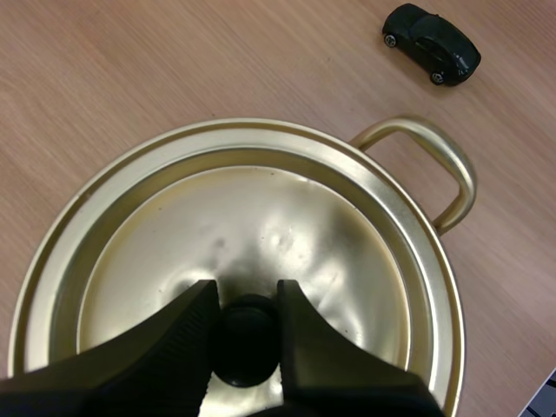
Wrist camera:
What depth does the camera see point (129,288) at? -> ~142 millimetres
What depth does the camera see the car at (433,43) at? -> ~216 millimetres
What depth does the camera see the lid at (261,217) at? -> ~144 millimetres
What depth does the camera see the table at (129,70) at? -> ~222 millimetres
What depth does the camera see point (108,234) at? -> ~141 millimetres
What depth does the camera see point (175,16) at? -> ~231 millimetres
